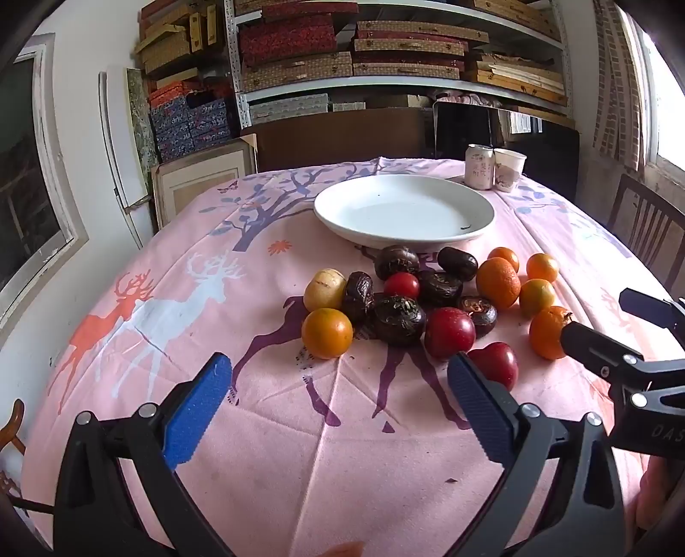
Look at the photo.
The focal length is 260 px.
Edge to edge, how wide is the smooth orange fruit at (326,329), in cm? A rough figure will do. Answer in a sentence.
The smooth orange fruit at (326,329) is approximately 4 centimeters in width.
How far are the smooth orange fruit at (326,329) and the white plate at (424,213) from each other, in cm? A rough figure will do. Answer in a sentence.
The vector from the smooth orange fruit at (326,329) to the white plate at (424,213) has a length of 27 centimeters.
